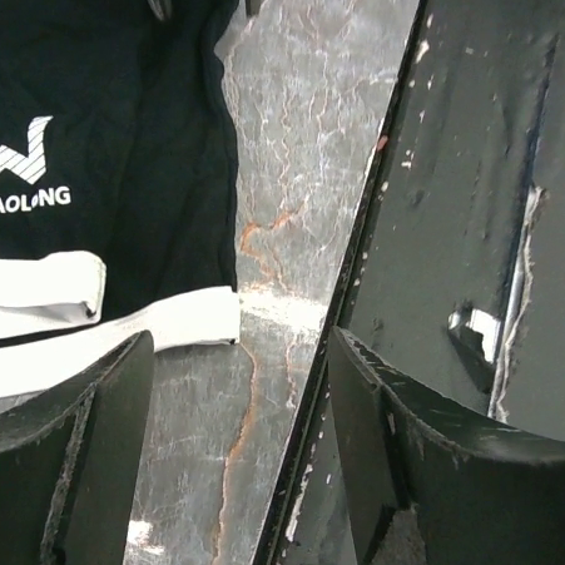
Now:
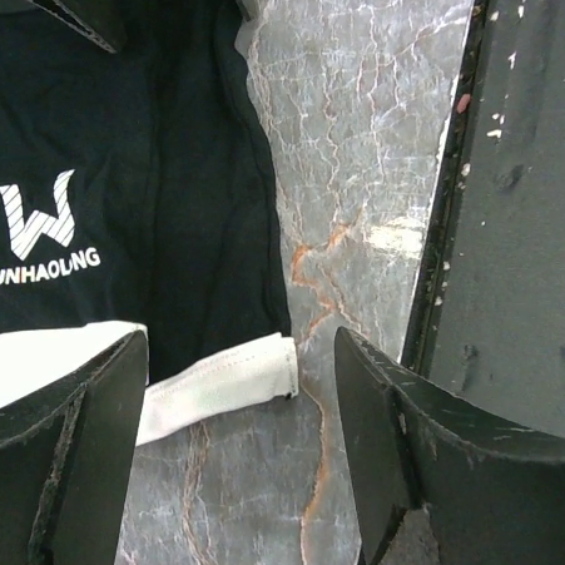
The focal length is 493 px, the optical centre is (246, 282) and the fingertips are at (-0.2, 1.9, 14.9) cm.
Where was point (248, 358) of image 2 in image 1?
[198, 307]
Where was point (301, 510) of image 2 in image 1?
[226, 451]
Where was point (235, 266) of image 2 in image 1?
[196, 227]
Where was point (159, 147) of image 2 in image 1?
[137, 115]
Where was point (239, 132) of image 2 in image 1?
[214, 120]
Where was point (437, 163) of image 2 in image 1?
[364, 178]
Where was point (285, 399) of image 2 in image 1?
[225, 346]
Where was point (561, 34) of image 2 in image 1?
[454, 107]
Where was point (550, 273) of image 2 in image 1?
[437, 272]
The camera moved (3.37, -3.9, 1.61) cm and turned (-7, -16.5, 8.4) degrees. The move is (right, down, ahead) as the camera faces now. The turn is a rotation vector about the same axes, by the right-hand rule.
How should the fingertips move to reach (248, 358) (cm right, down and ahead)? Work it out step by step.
Match in image 1: (198, 307)
Lens distortion: small
Without the rotation = (198, 307) rotated by (7, 16.5, -8.4) degrees = (341, 243)
Shift in y = 243 - 358 = -115 px
Pixels from centre = 243 - 282 = -39 px
Depth = (focal length × move down - pixels from centre × move ahead) / shift = (493 × (-3.9) - (-39) × 1.61) / (-115) = (-1922.7 - (-62.79)) / (-115) = -1859.91 / (-115) = 16.2 cm
Right of the camera = (x - centre x) × depth / focal length = (248 - 246) × 16.2 / 493 = 0.1 cm
Down from the camera = (y - centre y) × depth / focal length = (358 - 282) × 16.2 / 493 = 2.5 cm
Offset = (right, down, depth) - fingertips = (0.1, 2.5, 16.2) - (-0.2, 1.9, 14.9) = (0.3, 0.6, 1.3) cm
Between the fingers? maybe
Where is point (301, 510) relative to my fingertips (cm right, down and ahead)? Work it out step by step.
Match in image 1: (226, 451)
Lens distortion: small
Without the rotation = (226, 451) rotated by (7, 16.5, -8.4) degrees = (389, 381)
Shift in y = 381 - 510 = -129 px
Pixels from centre = 381 - 282 = 99 px
Depth = (focal length × move down - pixels from centre × move ahead) / shift = (493 × (-3.9) - 99 × 1.61) / (-129) = (-1922.7 - 159.39) / (-129) = -2082.09 / (-129) = 16.1 cm
Right of the camera = (x - centre x) × depth / focal length = (301 - 246) × 16.1 / 493 = 1.8 cm
Down from the camera = (y - centre y) × depth / focal length = (510 - 282) × 16.1 / 493 = 7.4 cm
Offset = (right, down, depth) - fingertips = (1.8, 7.4, 16.1) - (-0.2, 1.9, 14.9) = (2.0, 5.5, 1.2) cm
Between the fingers? no
